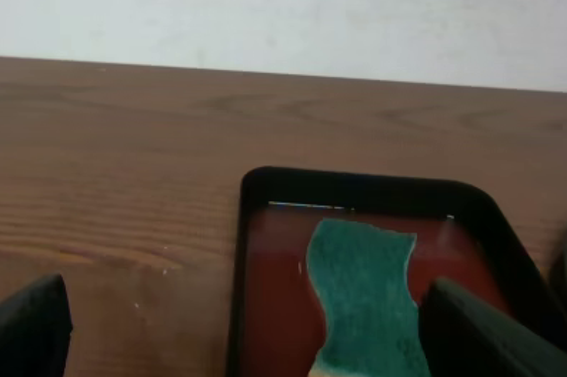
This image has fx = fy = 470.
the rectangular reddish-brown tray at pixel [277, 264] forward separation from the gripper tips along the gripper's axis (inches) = 7
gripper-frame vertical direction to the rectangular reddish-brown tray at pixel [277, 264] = down
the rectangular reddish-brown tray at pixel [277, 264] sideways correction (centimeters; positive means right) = +2
